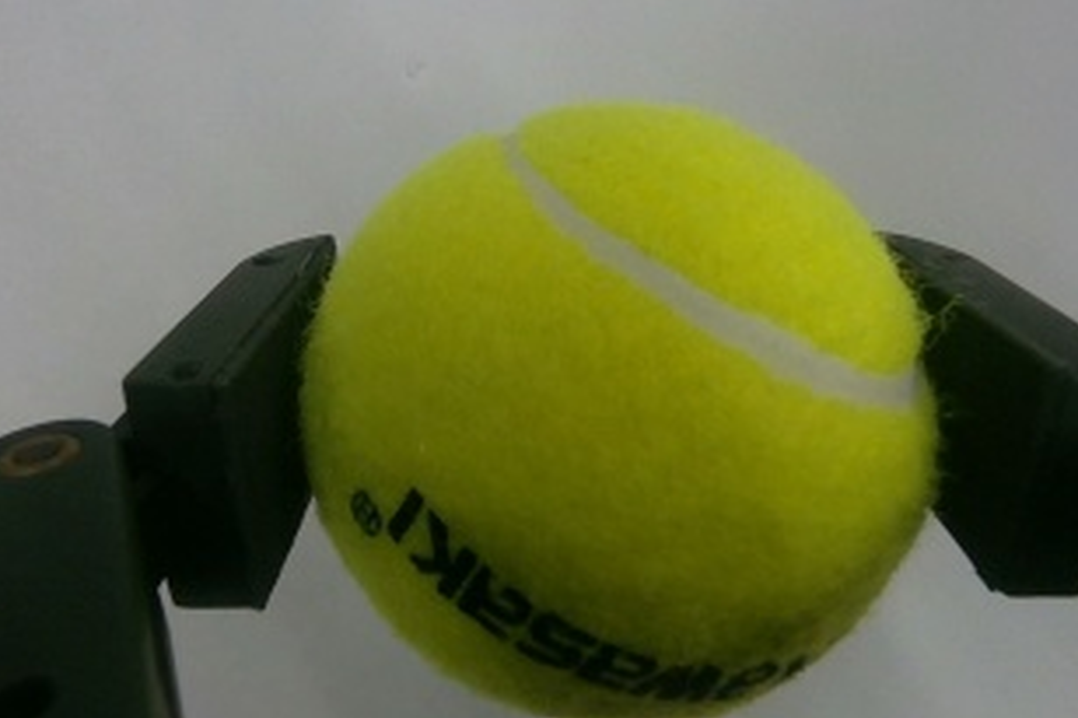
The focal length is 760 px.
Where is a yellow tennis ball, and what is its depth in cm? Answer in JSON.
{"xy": [621, 432], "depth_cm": 6.4}
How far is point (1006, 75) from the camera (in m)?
0.161
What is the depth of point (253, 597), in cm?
7.6
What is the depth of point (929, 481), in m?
0.076
